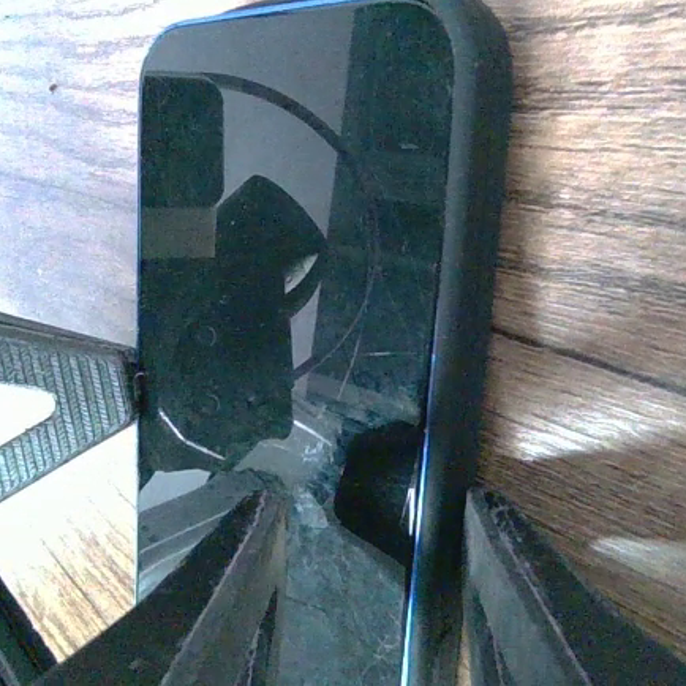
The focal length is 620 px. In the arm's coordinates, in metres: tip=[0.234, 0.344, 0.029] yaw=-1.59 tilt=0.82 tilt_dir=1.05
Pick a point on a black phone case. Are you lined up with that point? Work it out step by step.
Black phone case: at (481, 100)
Where the gripper would land if lowered straight down: (373, 529)
Gap right in the image ~ 0.018 m
Gap up in the image ~ 0.061 m
Image right, in the arm's axes = (cos(yaw), sin(yaw)) = (cos(-1.59), sin(-1.59)) = (-0.019, -1.000)
Image up, in the arm's axes = (-sin(yaw), cos(yaw)) = (1.000, -0.019)
Move = gap right * image right + gap up * image up = 0.018 * (-0.019, -1.000) + 0.061 * (1.000, -0.019) = (0.061, -0.019) m
New position = tip + move = (0.234, 0.344) + (0.061, -0.019) = (0.295, 0.325) m
Distance to move = sqrt(0.061**2 + (-0.019)**2) = 0.064 m
Lined up (within 0.02 m)? 0.064 >= 0.02, so no
